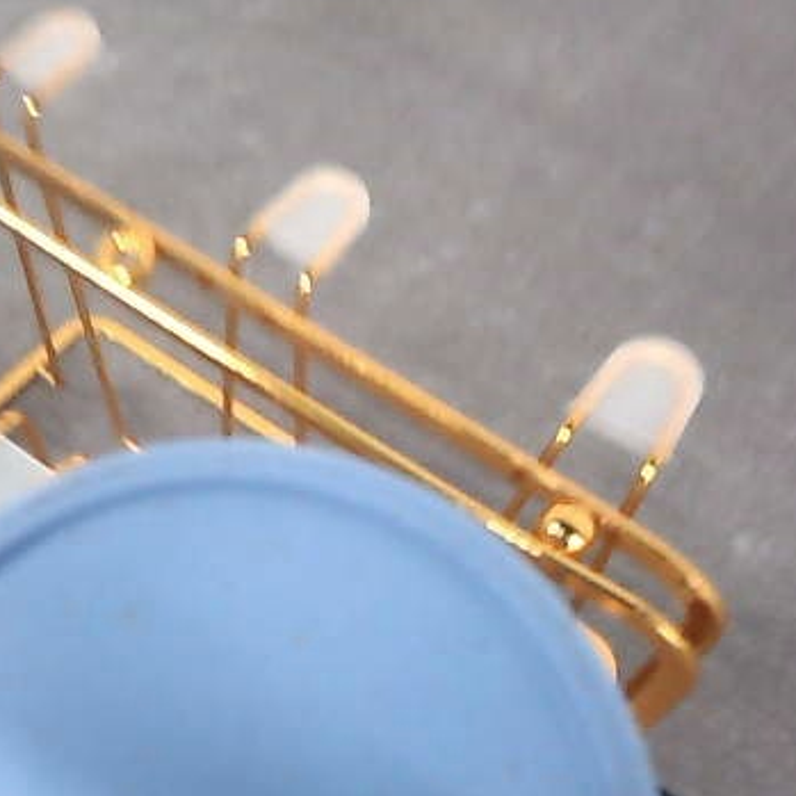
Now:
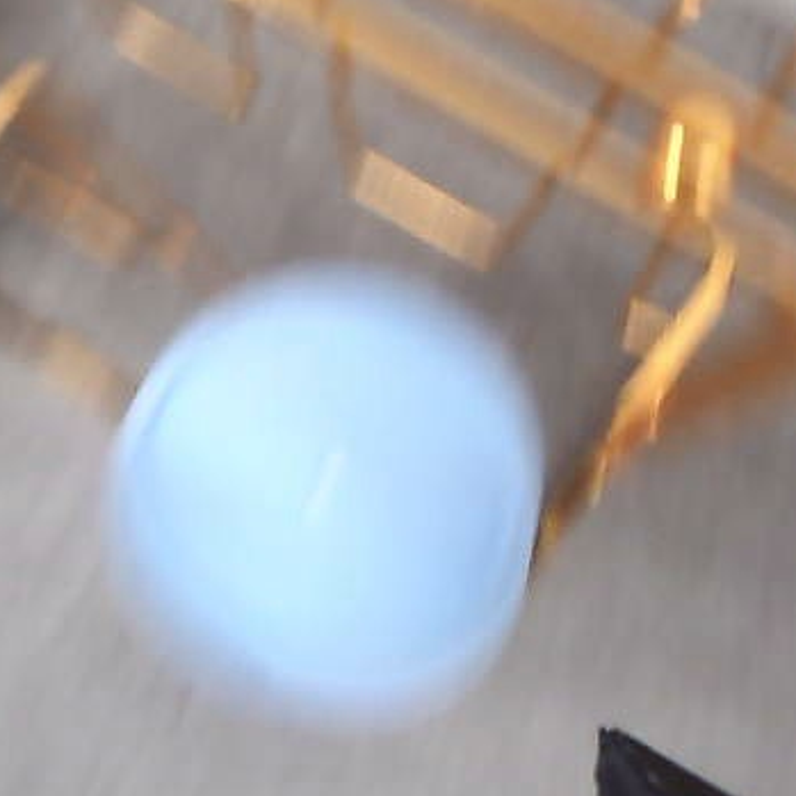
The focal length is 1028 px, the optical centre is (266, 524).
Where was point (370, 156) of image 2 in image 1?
hidden
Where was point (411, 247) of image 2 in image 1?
hidden
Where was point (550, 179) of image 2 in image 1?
hidden
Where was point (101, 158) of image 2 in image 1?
hidden
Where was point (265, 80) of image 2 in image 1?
hidden
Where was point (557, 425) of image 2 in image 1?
hidden
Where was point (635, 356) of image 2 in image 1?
hidden
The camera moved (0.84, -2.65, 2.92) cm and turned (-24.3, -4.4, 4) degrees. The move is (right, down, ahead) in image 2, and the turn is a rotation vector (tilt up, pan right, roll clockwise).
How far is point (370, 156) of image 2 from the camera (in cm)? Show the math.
Same point in image 1: hidden, so can't triangulate
Estimated depth ≈ 28.2 cm
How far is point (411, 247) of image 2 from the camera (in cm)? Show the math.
Same point in image 1: hidden, so can't triangulate
Estimated depth ≈ 28.0 cm
